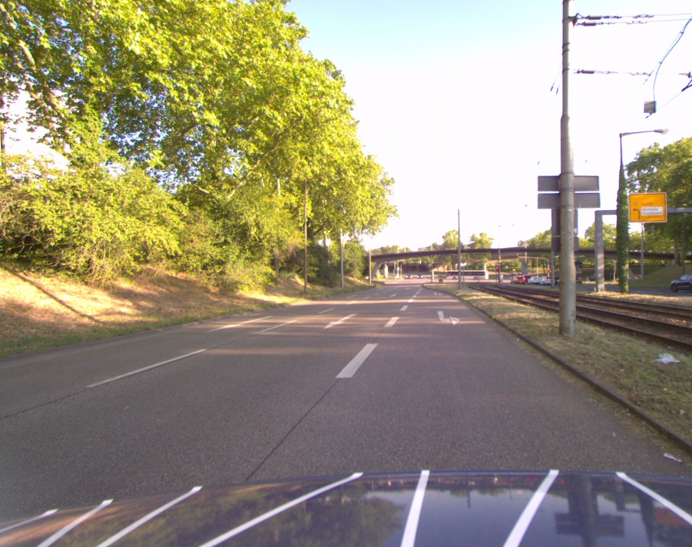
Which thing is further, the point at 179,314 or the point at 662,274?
the point at 662,274

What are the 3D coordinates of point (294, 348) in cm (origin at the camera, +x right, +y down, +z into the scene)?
(-115, 185, 984)

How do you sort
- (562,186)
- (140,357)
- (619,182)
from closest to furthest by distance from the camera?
1. (562,186)
2. (140,357)
3. (619,182)

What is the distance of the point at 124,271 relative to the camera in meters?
18.1

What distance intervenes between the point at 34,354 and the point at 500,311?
44.2ft

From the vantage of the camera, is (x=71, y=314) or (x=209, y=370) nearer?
(x=209, y=370)

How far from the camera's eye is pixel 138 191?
684 inches

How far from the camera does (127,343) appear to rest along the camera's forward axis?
12.7 metres

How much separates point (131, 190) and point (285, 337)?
32.8 feet

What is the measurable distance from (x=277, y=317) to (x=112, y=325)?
5.84m

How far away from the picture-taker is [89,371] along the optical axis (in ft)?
28.6

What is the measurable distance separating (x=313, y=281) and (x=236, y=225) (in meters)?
17.8

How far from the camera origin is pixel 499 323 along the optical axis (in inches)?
430

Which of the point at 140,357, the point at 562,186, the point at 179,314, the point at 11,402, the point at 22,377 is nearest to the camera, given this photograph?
the point at 11,402

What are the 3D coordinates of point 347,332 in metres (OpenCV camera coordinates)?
(0.17, 1.84, 12.16)

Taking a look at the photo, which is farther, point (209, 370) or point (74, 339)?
point (74, 339)

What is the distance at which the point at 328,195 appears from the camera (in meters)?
47.6

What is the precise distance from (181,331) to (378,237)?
64361mm

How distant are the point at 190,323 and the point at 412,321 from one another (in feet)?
28.0

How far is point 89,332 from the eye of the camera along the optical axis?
1375 cm

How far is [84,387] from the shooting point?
736 cm

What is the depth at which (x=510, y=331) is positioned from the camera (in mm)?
9236

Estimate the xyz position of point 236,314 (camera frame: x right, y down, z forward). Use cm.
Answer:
(-489, 194, 1954)
